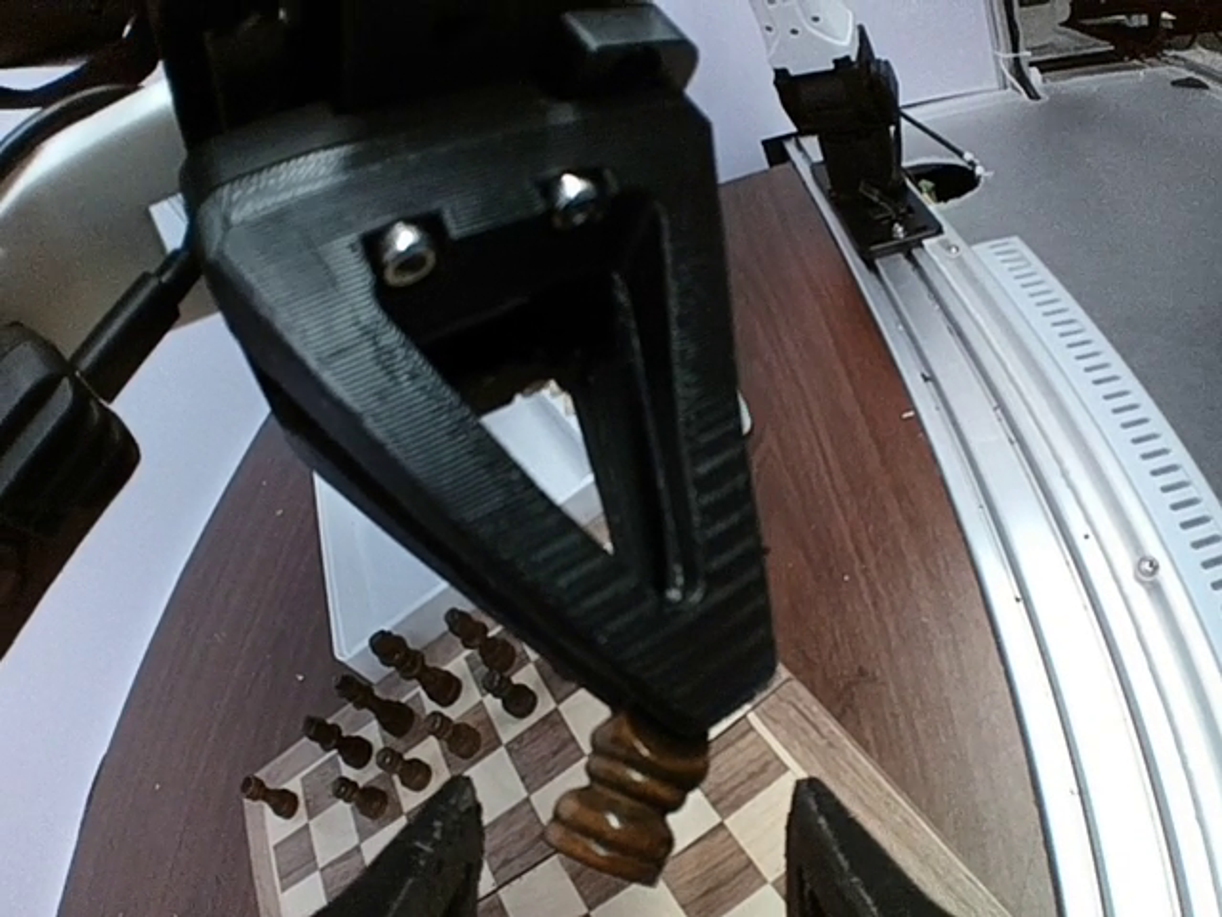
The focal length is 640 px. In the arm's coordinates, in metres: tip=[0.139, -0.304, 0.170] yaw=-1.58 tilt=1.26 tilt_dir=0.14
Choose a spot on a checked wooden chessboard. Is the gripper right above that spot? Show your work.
Checked wooden chessboard: at (728, 864)
Spot straight below the gripper: (637, 810)
Offset right in the picture ~ -0.023 m (measured parallel to the ground, though from here the point appears right of the landing spot)
Offset up in the picture ~ 0.018 m (measured parallel to the ground, though from here the point appears below the landing spot)
Picture right, in the arm's axes = (cos(yaw), sin(yaw)) = (cos(-1.58), sin(-1.58)) = (-0.009, -1.000)
Picture up, in the arm's axes = (-sin(yaw), cos(yaw)) = (1.000, -0.009)
Move = offset right * picture right + offset up * picture up = -0.023 * (-0.009, -1.000) + 0.018 * (1.000, -0.009) = (0.018, 0.023) m
Target = tip + move = (0.139, -0.304) + (0.018, 0.023) = (0.157, -0.281) m
Length of the move = sqrt(0.018**2 + 0.023**2) = 0.029 m
Lined up (within 0.02 m)? 0.029 >= 0.02, so no
